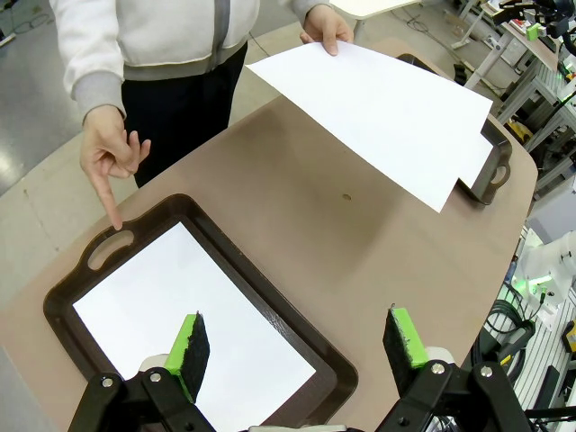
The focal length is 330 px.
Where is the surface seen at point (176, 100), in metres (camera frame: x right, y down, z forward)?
(-0.235, -0.255, 0.632)

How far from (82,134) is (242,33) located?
4.590 feet

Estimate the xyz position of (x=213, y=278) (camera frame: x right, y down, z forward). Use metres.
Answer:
(-0.106, 0.083, 0.454)

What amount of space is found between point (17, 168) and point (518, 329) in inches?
89.49

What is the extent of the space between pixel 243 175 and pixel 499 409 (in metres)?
0.50

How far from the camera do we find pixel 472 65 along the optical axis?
2.52 m

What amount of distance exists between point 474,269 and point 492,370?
55.2 centimetres

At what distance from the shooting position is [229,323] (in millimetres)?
433

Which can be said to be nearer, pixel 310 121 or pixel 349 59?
pixel 349 59

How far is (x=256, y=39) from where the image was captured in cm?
206.5

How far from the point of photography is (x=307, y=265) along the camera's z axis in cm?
49.7

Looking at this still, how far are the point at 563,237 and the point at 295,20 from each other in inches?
92.55

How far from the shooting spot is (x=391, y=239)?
545 mm

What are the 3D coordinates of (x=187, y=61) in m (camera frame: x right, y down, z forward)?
(-0.186, -0.296, 0.539)

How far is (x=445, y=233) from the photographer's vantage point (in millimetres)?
576

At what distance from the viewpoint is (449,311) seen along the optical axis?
1.675ft

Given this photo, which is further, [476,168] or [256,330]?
[476,168]

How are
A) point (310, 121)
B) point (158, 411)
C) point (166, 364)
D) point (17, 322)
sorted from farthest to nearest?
point (310, 121)
point (17, 322)
point (166, 364)
point (158, 411)

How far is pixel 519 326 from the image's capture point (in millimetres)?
660

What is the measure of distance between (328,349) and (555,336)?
2.700ft

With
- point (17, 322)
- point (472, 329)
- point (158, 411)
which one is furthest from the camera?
point (472, 329)

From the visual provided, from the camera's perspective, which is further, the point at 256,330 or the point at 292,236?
the point at 292,236

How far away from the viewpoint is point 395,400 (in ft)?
1.42
